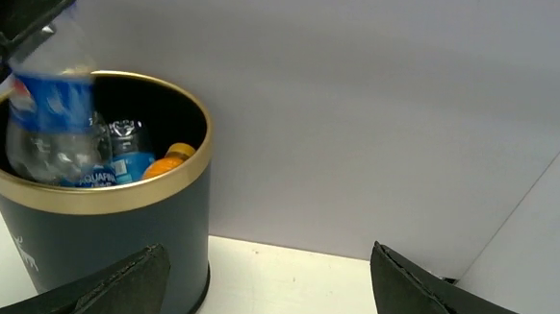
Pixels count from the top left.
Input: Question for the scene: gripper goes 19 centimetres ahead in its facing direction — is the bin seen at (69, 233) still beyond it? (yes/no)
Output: No.
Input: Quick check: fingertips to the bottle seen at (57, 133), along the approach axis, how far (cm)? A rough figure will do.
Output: Roughly 16 centimetres.
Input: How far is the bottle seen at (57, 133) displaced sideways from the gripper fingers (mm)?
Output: Probably 180 millimetres left.
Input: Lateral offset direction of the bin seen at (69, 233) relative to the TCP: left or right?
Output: Left, no doubt.
